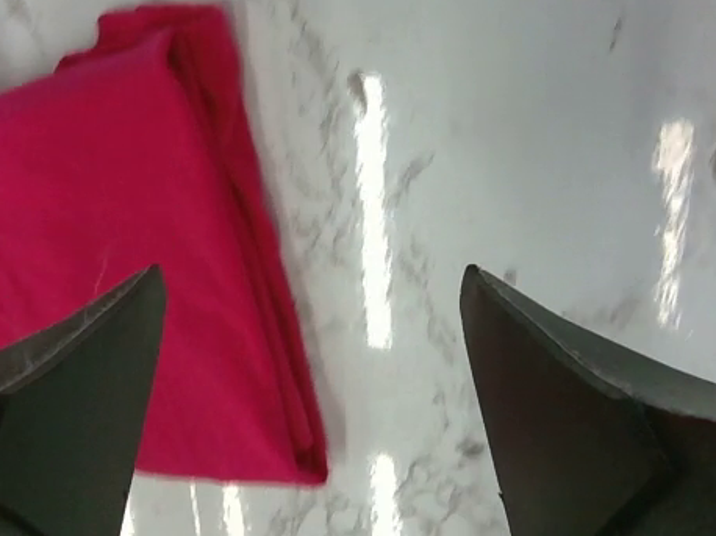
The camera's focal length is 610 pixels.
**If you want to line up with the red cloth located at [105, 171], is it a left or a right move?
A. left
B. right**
A. left

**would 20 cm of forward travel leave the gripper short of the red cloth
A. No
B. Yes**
A. No

